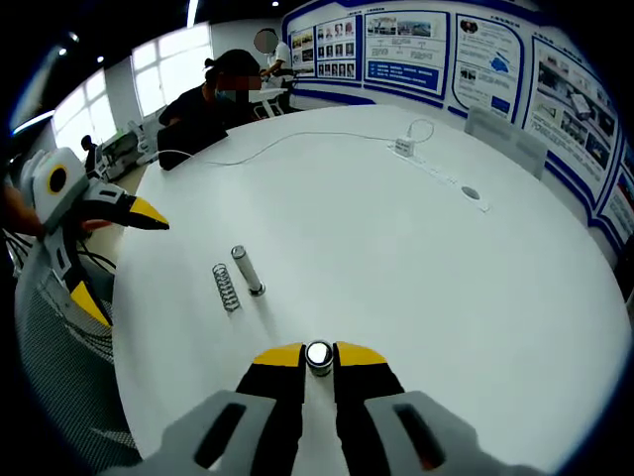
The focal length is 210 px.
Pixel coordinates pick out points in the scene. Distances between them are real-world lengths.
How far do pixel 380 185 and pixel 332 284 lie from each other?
192 mm

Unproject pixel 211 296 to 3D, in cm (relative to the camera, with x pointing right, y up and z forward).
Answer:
(-11.1, -5.1, 18.7)

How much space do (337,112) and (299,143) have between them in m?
0.373

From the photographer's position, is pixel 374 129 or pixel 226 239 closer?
pixel 226 239

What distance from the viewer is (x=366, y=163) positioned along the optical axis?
14.40 inches

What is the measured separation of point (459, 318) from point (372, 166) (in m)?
0.294

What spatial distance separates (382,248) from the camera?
0.737 feet

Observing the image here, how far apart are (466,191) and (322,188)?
0.874 ft

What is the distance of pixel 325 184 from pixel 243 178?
5.89 inches

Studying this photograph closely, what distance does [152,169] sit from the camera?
1.519 feet

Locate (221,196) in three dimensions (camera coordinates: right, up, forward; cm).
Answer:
(-16.1, 8.0, 30.6)

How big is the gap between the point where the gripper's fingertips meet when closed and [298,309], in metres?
0.058

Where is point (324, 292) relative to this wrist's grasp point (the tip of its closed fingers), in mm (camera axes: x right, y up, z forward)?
(-1, 19, 65)

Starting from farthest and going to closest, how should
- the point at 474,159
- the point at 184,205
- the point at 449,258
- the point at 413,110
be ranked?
the point at 413,110, the point at 474,159, the point at 184,205, the point at 449,258

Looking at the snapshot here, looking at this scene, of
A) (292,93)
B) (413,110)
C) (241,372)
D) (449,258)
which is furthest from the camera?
(292,93)

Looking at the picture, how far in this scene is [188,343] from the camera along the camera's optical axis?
0.151 meters

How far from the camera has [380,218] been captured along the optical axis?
25.7 centimetres

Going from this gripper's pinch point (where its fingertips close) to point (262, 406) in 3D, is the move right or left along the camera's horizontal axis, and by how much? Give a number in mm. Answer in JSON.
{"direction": "left", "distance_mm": 22}

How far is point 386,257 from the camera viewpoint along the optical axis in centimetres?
21.5

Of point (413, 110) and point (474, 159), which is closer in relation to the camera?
point (474, 159)

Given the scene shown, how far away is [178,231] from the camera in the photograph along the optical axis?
0.255 meters

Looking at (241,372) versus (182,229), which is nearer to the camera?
(241,372)

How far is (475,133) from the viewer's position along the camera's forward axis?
0.629 meters

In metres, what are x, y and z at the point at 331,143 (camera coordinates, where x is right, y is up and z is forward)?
(0.024, 0.233, 0.435)

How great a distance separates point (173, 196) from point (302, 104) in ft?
14.298

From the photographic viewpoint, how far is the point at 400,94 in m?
1.819

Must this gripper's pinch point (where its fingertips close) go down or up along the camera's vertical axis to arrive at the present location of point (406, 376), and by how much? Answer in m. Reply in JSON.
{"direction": "down", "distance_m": 0.043}
